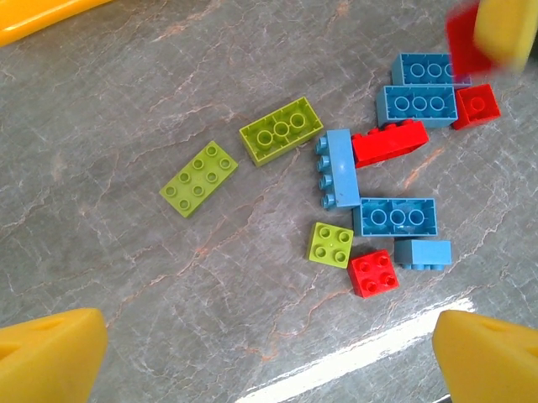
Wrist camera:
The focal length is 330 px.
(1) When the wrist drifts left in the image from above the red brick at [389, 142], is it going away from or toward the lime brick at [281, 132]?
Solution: toward
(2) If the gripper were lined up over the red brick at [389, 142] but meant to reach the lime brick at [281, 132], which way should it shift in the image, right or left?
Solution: left
